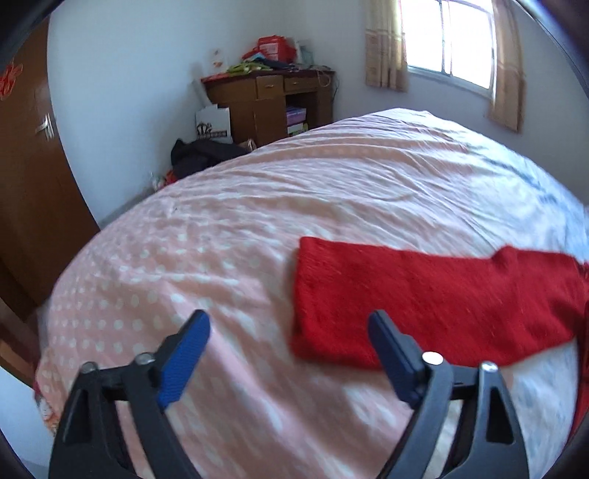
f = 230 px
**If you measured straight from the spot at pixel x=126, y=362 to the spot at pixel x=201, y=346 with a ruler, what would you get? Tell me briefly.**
Best guess: 0.07 m.

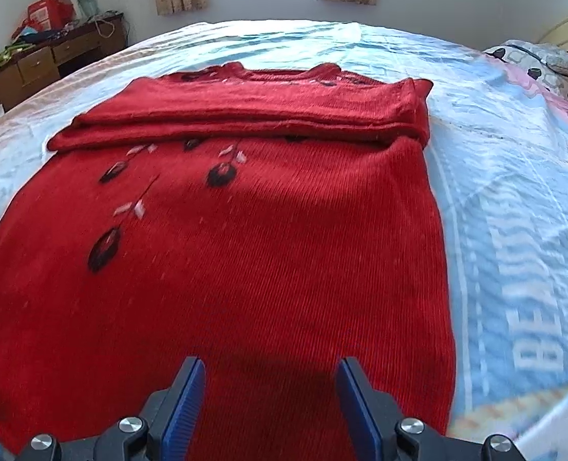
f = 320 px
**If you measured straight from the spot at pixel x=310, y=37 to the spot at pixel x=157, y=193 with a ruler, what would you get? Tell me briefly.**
Best guess: 0.73 m.

